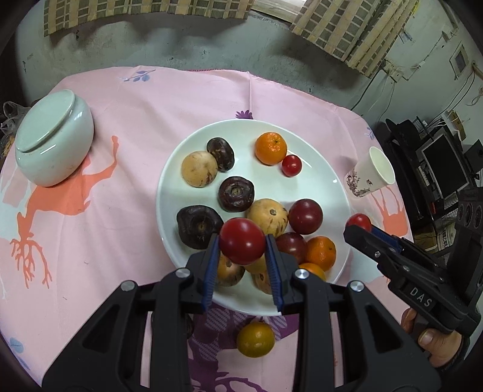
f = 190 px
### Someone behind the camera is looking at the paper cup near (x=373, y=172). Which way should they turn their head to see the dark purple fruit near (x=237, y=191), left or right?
Left

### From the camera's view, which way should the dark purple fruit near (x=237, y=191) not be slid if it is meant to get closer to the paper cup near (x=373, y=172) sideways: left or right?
Left

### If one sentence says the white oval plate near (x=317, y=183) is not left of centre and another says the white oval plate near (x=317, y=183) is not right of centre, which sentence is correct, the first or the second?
The first

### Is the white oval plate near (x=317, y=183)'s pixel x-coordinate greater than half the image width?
Yes

